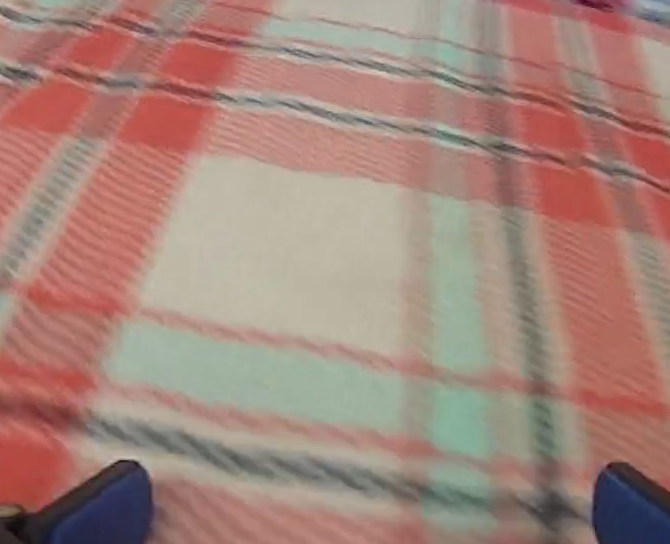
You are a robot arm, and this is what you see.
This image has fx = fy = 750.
(1) Compared with the spot at pixel x=654, y=162, is the spot at pixel x=139, y=497 farther from the camera?
A. Yes B. No
Solution: B. No
(2) Kindly provide the distance between the spot at pixel x=408, y=442 and the spot at pixel x=179, y=440.
A. 2.8 cm B. 5.4 cm
Solution: B. 5.4 cm
(3) Could you estimate how far the spot at pixel x=179, y=440 is from the camera?
A. 39.9 cm B. 62.0 cm C. 16.6 cm D. 25.7 cm
Solution: C. 16.6 cm
(4) Which one's nearer, the spot at pixel x=340, y=253 or the spot at pixel x=513, y=184?
A. the spot at pixel x=513, y=184 B. the spot at pixel x=340, y=253
Solution: B. the spot at pixel x=340, y=253
(5) Out of the spot at pixel x=624, y=221 and the spot at pixel x=408, y=442, which is closer in?
A. the spot at pixel x=624, y=221 B. the spot at pixel x=408, y=442
Solution: B. the spot at pixel x=408, y=442
